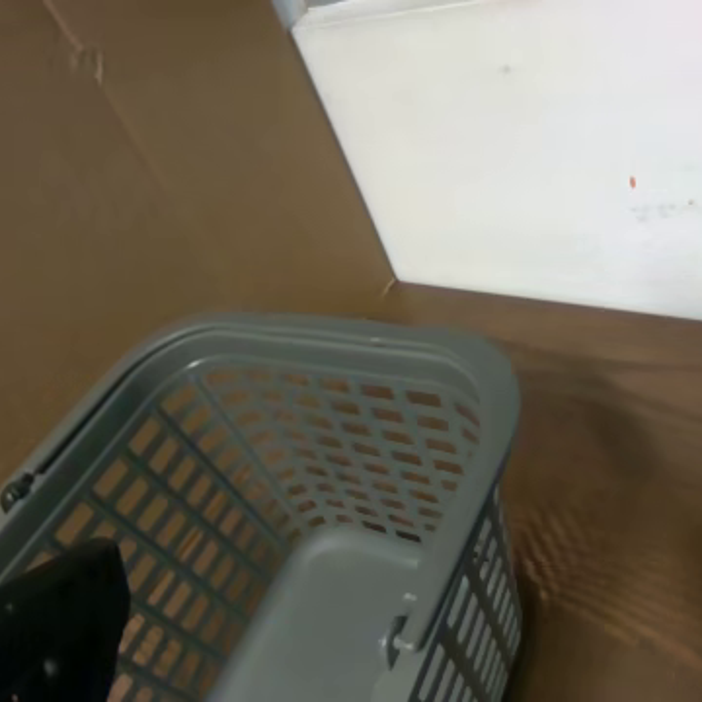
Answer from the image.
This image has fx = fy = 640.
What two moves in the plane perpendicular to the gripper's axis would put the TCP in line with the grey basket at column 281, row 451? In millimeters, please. It's 115mm left and 230mm down.
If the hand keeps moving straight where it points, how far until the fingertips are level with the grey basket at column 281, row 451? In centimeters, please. 36.0cm ahead.
